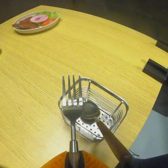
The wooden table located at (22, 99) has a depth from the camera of 29.6 cm.
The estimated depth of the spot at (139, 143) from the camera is 94.6 cm.
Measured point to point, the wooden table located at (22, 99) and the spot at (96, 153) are 21.4 cm apart.
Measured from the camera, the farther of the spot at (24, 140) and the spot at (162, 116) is the spot at (162, 116).
